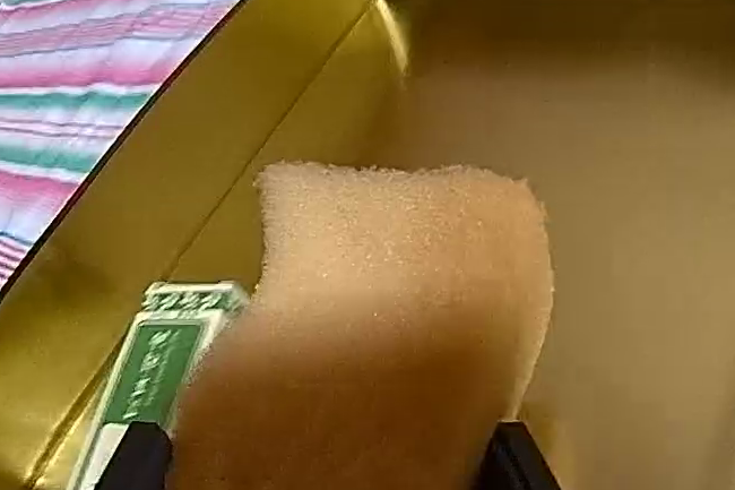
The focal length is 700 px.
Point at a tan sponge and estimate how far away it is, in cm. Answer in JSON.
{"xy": [337, 422], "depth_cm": 11.1}
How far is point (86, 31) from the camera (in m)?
0.45
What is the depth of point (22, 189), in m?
0.35
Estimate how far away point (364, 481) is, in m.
0.11
